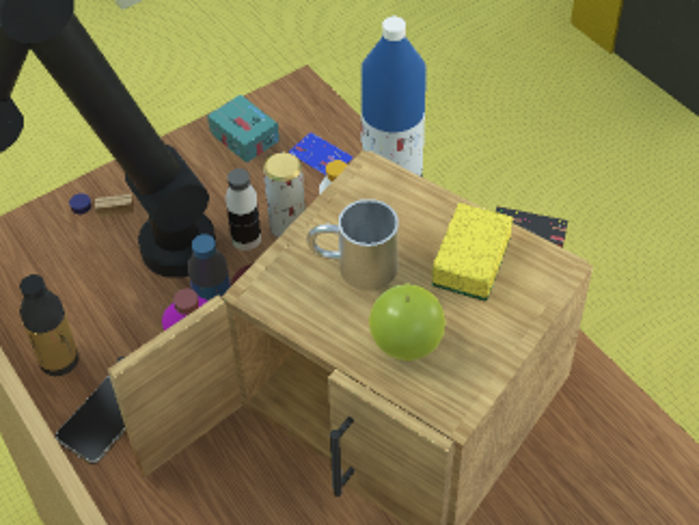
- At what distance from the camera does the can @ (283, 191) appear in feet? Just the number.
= 5.2
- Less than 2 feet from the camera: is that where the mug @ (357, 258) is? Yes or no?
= No.
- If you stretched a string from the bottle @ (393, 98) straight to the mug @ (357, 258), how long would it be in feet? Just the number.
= 1.1
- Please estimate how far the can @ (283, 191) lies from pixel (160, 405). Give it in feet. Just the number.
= 1.2
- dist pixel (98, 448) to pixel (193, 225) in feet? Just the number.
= 1.1
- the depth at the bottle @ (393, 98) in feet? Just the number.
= 5.1
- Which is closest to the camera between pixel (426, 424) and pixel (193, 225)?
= pixel (426, 424)
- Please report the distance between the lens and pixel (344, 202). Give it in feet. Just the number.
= 4.7
